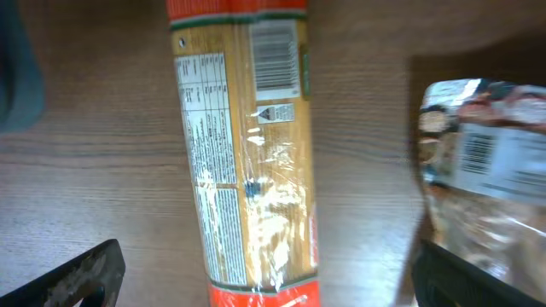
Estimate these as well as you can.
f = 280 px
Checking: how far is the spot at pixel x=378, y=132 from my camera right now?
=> 19.1 centimetres or so.
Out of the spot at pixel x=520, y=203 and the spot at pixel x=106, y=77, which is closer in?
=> It looks like the spot at pixel x=520, y=203 is nearer.
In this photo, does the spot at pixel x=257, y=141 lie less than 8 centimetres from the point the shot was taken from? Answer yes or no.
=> no
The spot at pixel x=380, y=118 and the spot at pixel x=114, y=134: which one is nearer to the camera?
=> It's the spot at pixel x=380, y=118.
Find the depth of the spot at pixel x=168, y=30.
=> Depth: 19.4 centimetres.
